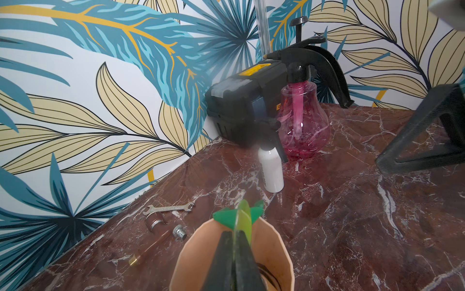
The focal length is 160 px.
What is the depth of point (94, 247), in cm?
40.3
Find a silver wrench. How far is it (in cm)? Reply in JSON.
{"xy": [186, 207], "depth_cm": 41.8}
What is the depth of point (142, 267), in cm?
33.4
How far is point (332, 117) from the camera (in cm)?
56.5
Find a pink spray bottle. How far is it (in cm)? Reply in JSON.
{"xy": [304, 130], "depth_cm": 41.7}
